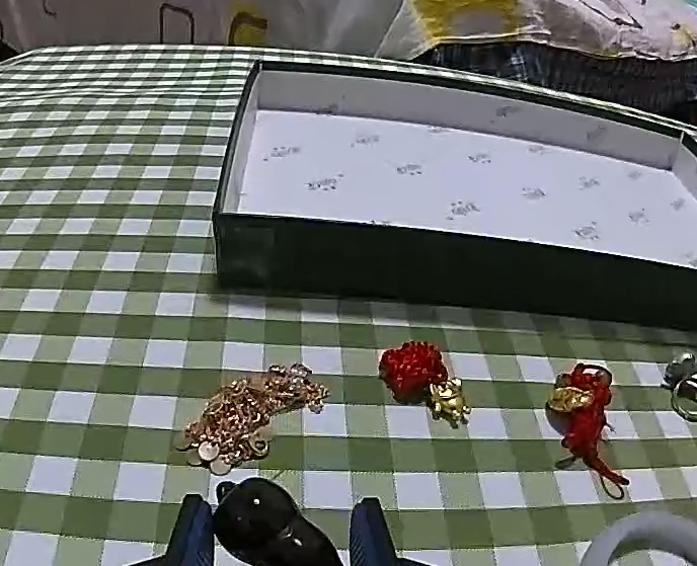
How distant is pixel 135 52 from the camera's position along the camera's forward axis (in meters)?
0.569

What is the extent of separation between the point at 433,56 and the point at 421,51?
2.8 centimetres

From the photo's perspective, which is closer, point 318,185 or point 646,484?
point 646,484

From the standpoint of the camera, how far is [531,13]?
75.6 centimetres

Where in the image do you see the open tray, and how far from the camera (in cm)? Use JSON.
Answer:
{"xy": [515, 276], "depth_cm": 25.7}

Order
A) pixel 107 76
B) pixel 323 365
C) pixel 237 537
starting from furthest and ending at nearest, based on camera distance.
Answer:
pixel 107 76 → pixel 323 365 → pixel 237 537

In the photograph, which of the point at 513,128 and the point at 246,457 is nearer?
the point at 246,457

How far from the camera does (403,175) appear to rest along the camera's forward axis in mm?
356

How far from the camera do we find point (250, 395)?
0.207 m

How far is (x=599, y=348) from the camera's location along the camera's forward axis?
0.849ft

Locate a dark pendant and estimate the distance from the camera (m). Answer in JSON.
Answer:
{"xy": [274, 541], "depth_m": 0.111}

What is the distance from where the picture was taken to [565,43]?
0.855 meters

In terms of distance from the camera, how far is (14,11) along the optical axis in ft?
4.493

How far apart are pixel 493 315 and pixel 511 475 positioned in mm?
84

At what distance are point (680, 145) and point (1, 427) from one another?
1.584ft

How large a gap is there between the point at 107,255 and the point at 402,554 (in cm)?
18.1

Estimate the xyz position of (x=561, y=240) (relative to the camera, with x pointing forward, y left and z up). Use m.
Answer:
(0.326, -0.116, 0.025)

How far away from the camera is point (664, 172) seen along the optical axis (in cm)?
44.3

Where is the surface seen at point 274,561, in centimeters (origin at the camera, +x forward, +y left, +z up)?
(11.1, 1.4, -5.3)
